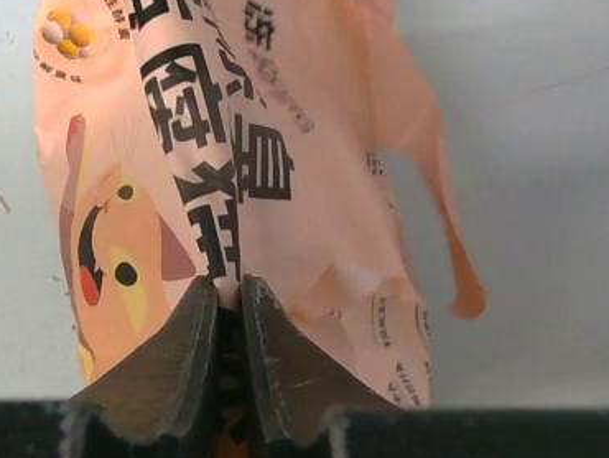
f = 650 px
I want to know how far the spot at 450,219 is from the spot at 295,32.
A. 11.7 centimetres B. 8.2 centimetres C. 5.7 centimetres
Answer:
A
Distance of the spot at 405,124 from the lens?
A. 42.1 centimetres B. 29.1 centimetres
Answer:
B
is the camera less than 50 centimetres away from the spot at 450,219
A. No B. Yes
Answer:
B
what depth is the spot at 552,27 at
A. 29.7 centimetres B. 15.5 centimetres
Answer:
A
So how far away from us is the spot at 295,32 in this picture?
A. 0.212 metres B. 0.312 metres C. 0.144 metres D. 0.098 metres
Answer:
A
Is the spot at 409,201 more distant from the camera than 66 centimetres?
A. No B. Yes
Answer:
A
